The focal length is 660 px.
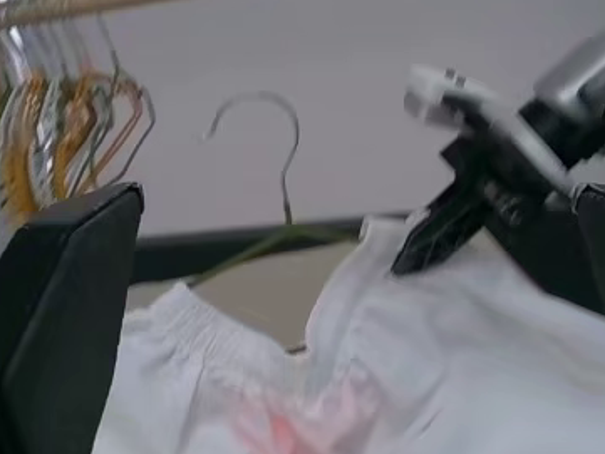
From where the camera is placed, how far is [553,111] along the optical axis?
0.38 meters

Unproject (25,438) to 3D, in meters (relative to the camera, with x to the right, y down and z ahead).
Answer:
(-0.027, 0.021, 0.066)

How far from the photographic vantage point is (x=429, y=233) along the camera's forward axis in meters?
0.41

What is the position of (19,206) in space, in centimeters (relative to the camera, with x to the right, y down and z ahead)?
(-25.8, -1.9, 59.8)

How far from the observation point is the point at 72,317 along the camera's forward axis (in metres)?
0.07

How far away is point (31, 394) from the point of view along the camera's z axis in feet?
0.22

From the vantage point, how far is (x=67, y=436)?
75 millimetres

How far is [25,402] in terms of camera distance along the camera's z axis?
0.07 metres

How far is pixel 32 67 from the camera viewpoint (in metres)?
0.69

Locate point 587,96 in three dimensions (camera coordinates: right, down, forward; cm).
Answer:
(16.5, -7.6, 37.8)

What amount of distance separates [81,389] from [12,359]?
16mm

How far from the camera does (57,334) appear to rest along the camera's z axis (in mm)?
71

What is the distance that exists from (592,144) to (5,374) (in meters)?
0.38

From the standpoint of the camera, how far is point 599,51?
1.265ft

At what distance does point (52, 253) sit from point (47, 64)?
68.4cm

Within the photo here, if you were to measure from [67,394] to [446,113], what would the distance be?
347mm
